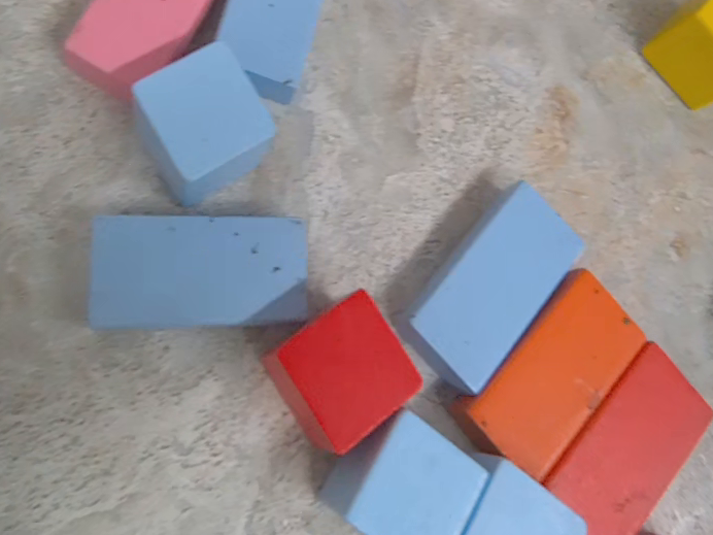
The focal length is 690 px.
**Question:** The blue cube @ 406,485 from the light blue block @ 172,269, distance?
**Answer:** ~79 mm

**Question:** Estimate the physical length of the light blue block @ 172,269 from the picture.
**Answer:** ~58 mm

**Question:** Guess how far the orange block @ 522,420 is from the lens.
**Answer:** ~197 mm

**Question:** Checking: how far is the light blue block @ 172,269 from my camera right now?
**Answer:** ~186 mm

